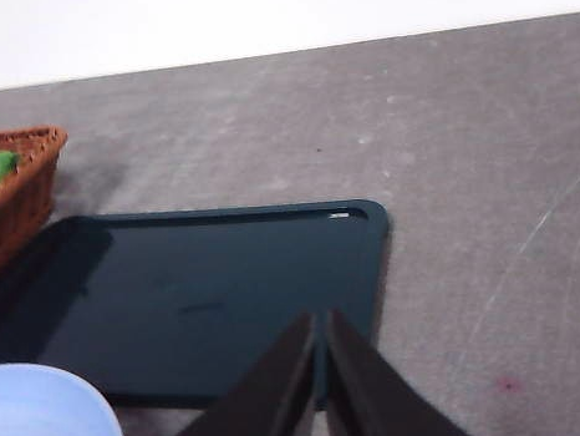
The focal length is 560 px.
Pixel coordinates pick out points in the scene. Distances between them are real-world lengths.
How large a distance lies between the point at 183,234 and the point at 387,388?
331 millimetres

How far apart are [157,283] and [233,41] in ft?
1.475

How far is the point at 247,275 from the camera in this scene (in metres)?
0.349

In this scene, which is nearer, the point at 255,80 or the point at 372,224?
the point at 372,224

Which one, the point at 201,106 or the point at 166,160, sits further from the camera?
the point at 201,106

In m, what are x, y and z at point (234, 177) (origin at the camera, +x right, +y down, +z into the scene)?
(-0.046, -0.034, 0.464)

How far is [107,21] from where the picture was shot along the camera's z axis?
747 mm

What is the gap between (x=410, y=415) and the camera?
0.079 metres

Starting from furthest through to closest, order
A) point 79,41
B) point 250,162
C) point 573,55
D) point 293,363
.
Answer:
point 79,41 > point 573,55 > point 250,162 > point 293,363

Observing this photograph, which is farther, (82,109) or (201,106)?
(82,109)

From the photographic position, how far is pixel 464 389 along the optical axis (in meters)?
0.251

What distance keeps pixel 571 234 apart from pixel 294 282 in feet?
0.532

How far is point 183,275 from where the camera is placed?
36.4 cm

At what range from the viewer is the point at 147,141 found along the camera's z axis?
0.572 m

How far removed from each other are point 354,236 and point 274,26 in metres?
0.430

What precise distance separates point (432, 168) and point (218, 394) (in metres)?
0.227

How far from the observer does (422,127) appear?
1.523ft

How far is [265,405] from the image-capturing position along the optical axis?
0.082 m

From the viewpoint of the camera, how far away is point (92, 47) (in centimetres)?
77.4

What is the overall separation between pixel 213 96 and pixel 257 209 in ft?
0.923

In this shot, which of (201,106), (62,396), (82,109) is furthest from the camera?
(82,109)

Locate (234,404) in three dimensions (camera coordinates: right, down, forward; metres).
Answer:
(-0.008, 0.027, 0.083)

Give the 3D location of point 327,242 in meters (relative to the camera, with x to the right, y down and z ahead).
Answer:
(0.024, 0.015, 0.357)
